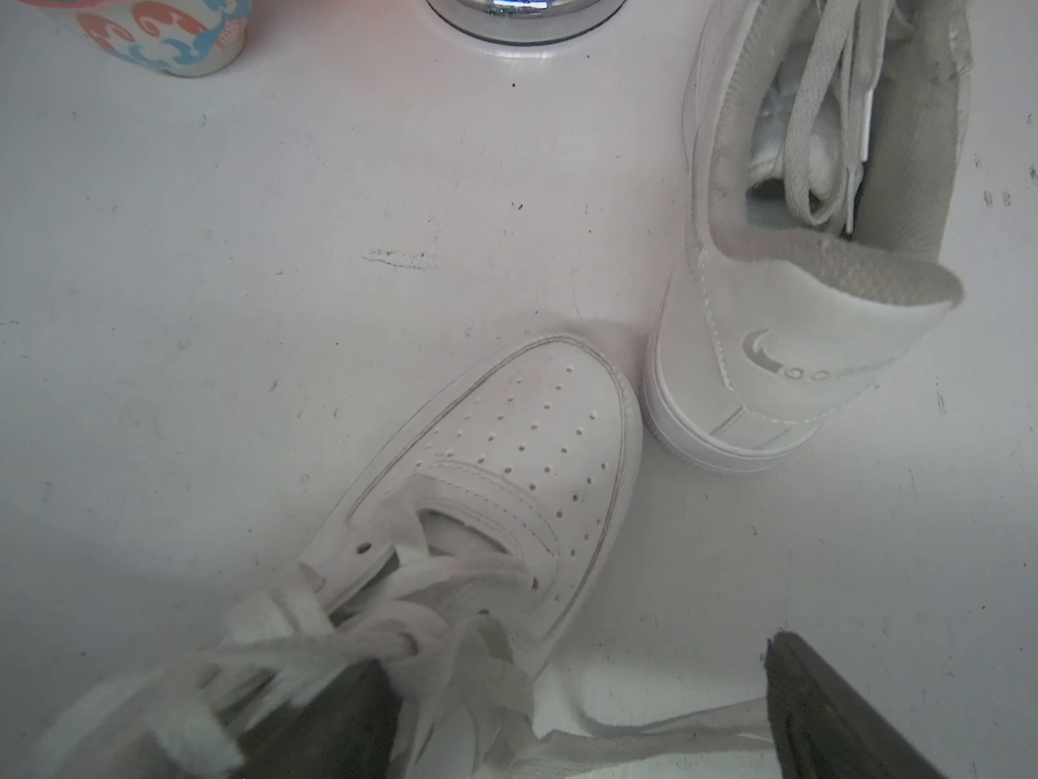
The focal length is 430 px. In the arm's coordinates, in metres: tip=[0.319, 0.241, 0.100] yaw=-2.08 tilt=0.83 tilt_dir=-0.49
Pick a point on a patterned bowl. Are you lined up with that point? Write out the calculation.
Patterned bowl: pixel (176, 36)
Where the gripper would land if lowered straight down: (556, 632)
Error right in the picture ≈ -0.216 m
Error up in the picture ≈ 0.279 m
Picture right, in the arm's axes = (cos(yaw), sin(yaw)) = (cos(-2.08), sin(-2.08)) = (-0.487, -0.873)
Picture up, in the arm's axes = (-sin(yaw), cos(yaw)) = (0.873, -0.487)
Move = error right · picture right + error up · picture up = -0.216 · (-0.487, -0.873) + 0.279 · (0.873, -0.487) = (0.349, 0.053) m
Target = tip + move = (0.319, 0.241) + (0.349, 0.053) = (0.668, 0.294) m
Length of the move = √(0.349² + 0.053²) = 0.353 m
Lined up (within 0.02 m)? 0.353 ≥ 0.02, so no
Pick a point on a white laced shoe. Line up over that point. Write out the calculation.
White laced shoe: pixel (453, 558)
Where the gripper would land if lowered straight down: (556, 632)
Error right in the picture ≈ -0.028 m
Error up in the picture ≈ 0.019 m
Picture right, in the arm's axes = (cos(yaw), sin(yaw)) = (cos(-2.08), sin(-2.08)) = (-0.487, -0.873)
Picture up, in the arm's axes = (-sin(yaw), cos(yaw)) = (0.873, -0.487)
Move = error right · picture right + error up · picture up = -0.028 · (-0.487, -0.873) + 0.019 · (0.873, -0.487) = (0.030, 0.015) m
Target = tip + move = (0.319, 0.241) + (0.030, 0.015) = (0.349, 0.256) m
Length of the move = √(0.030² + 0.015²) = 0.034 m
Lined up before moving (within 0.02 m)? 0.034 ≥ 0.02, so no
